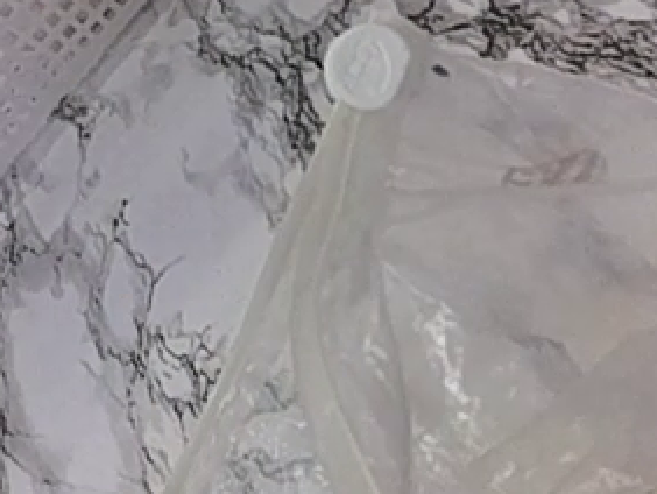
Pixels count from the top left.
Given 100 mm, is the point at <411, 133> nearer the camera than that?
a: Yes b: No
b

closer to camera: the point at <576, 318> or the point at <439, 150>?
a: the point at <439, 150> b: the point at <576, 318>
b

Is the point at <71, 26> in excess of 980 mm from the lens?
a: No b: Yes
a

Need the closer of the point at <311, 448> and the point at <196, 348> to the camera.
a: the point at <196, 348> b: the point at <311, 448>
b

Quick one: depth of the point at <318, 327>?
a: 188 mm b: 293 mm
b

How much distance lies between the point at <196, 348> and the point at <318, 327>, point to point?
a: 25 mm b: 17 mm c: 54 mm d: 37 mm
c

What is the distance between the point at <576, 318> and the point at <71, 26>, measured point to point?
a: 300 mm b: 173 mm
a

